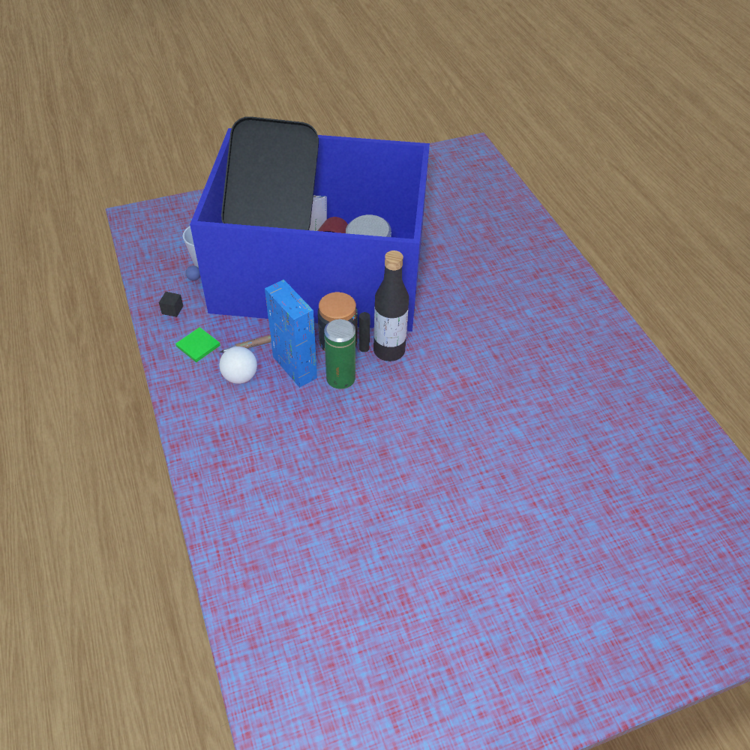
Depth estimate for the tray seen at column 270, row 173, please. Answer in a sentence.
Measured from the camera, the tray seen at column 270, row 173 is 1.44 m away.
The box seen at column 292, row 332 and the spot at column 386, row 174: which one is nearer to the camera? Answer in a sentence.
Comparing how far the box seen at column 292, row 332 and the spot at column 386, row 174 are from the camera, the nearer is the box seen at column 292, row 332.
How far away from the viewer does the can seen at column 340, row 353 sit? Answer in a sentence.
The distance from the camera to the can seen at column 340, row 353 comes out to 1.33 m.
